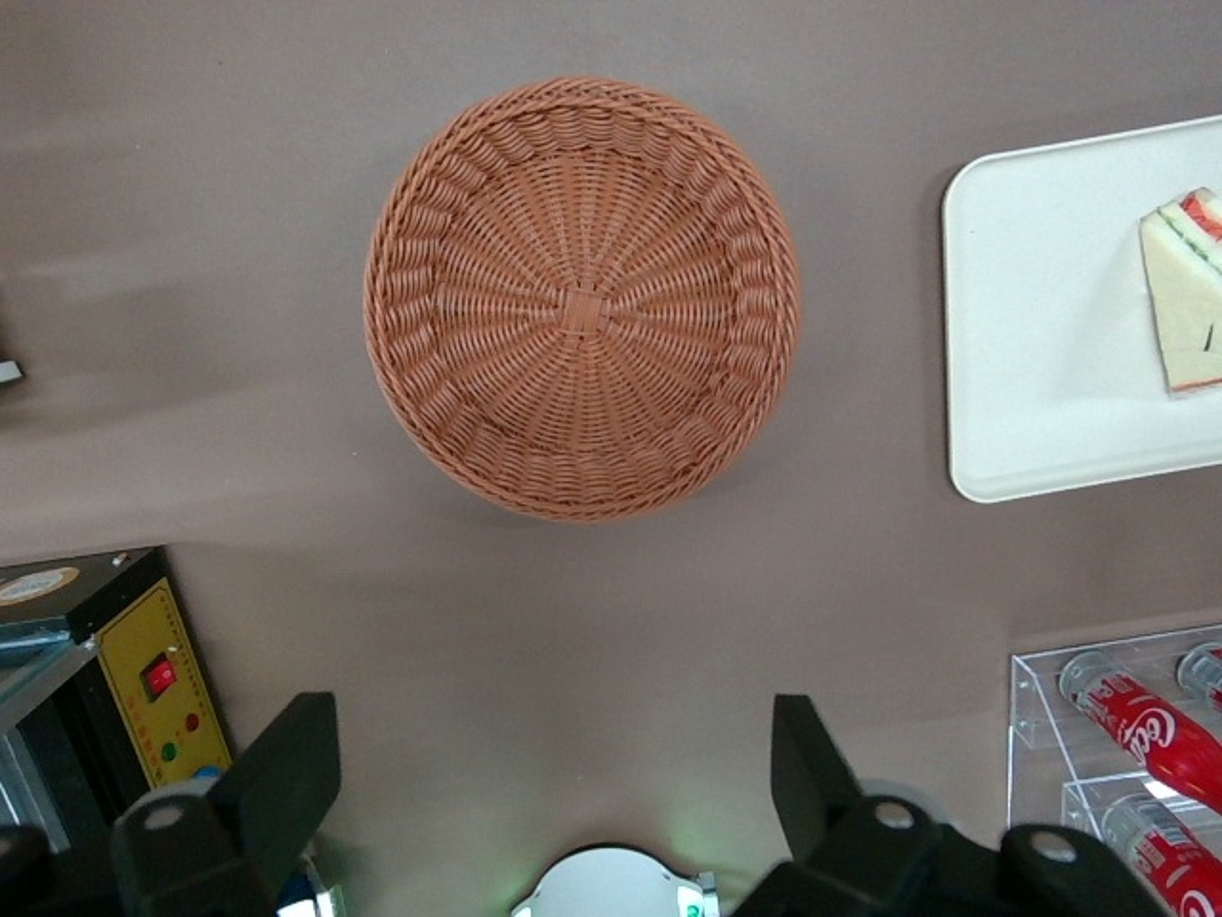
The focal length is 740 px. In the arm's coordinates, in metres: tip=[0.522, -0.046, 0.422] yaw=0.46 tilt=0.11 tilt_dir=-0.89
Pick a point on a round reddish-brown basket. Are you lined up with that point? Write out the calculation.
Round reddish-brown basket: at (583, 276)
Where the gripper would land: (582, 389)
Offset right in the picture ≈ 0.002 m
Offset up in the picture ≈ 0.083 m
Picture right, in the arm's axes = (cos(yaw), sin(yaw)) = (cos(0.46), sin(0.46)) = (0.896, 0.444)
Picture up, in the arm's axes = (-sin(yaw), cos(yaw)) = (-0.444, 0.896)
Move = offset right · picture right + offset up · picture up = 0.002 · (0.896, 0.444) + 0.083 · (-0.444, 0.896) = (-0.035, 0.075) m
Target = tip + move = (0.522, -0.046) + (-0.035, 0.075) = (0.487, 0.029) m
Length of the move = √((-0.035)² + 0.075²) = 0.083 m
Lined up (within 0.02 m)? 0.083 ≥ 0.02, so no
